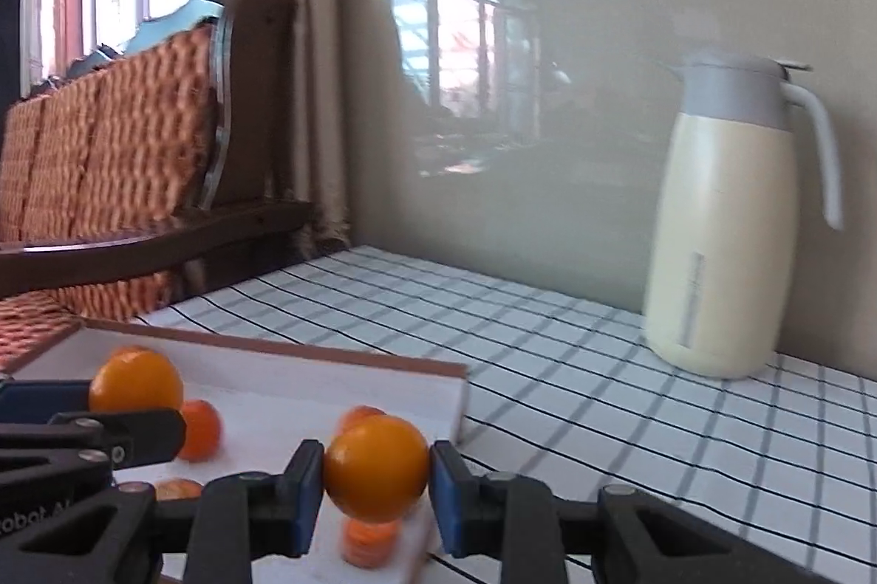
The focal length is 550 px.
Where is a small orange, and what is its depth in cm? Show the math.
Location: (375, 466)
Edges: (350, 427), (406, 511)
Apparent span = √((406 - 350)² + (511 - 427)²) = 101 px
Real span ≈ 2.6 cm
Distance = focal length · real span / apparent span = 550 · 2.6 / 101 = 14.2 cm
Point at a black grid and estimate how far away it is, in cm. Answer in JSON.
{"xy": [568, 373], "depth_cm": 43.8}
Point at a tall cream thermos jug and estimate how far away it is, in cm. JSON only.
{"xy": [720, 272], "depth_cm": 38.2}
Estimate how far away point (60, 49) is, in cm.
160.7
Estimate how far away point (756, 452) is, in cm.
31.5
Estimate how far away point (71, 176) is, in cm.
108.1
